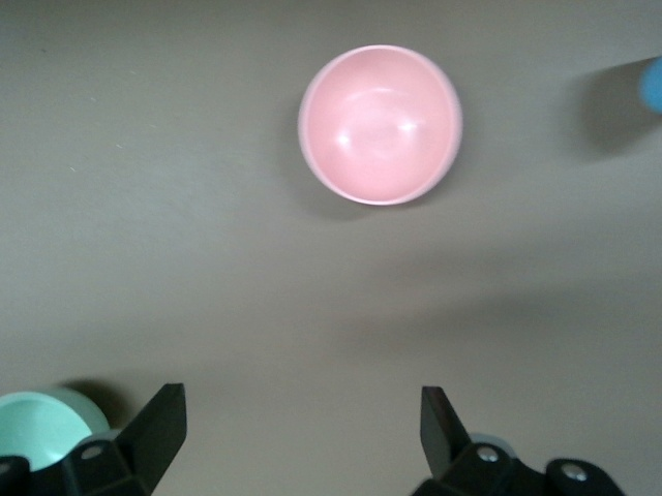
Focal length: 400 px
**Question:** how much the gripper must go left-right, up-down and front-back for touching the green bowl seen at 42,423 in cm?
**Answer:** Move 31.1 centimeters to the left, 16.6 centimeters down and 26.5 centimeters forward.

